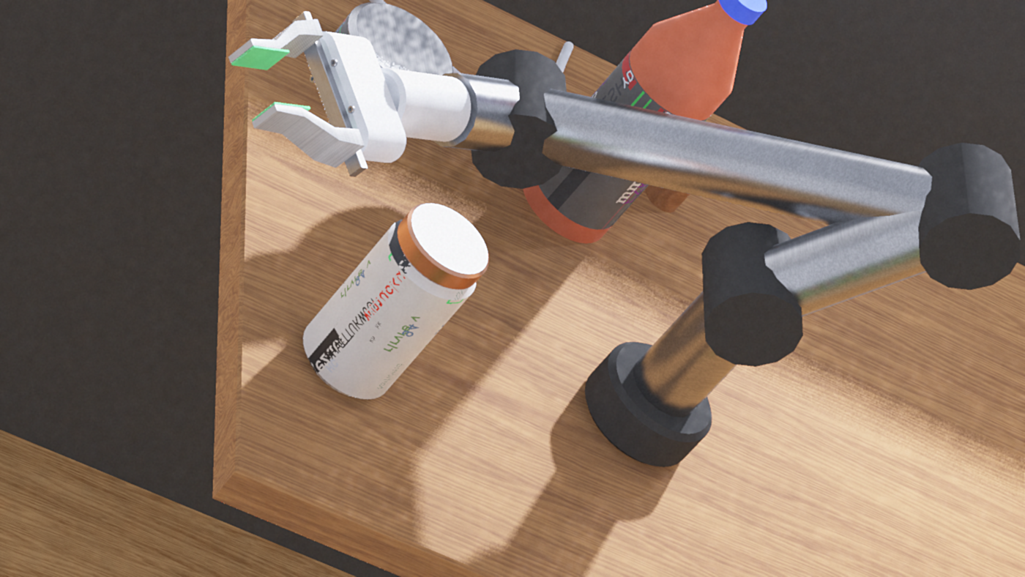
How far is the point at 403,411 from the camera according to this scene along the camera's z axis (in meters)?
2.422

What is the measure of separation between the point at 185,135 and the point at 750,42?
0.479m

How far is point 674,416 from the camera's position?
2524 millimetres

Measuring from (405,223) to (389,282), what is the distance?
0.037m

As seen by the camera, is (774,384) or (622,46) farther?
(622,46)

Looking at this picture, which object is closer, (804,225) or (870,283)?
(870,283)

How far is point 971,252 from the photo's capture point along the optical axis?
7.914 ft

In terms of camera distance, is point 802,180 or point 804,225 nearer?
point 802,180

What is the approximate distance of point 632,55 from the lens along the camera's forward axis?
2.589m

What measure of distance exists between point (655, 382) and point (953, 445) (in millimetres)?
338

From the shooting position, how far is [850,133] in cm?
326.4

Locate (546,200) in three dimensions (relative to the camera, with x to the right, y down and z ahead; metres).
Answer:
(0.023, -0.060, 2.641)

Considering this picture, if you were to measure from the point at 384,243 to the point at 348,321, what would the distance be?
0.056 metres

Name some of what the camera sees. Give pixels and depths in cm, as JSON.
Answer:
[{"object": "bottle", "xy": [657, 80], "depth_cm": 256.8}]

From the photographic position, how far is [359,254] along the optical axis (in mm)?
2503

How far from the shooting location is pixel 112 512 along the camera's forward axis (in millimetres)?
3484

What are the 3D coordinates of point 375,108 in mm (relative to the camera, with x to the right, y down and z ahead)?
(-86, -113, 2430)

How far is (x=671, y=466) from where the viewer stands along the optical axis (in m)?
2.548
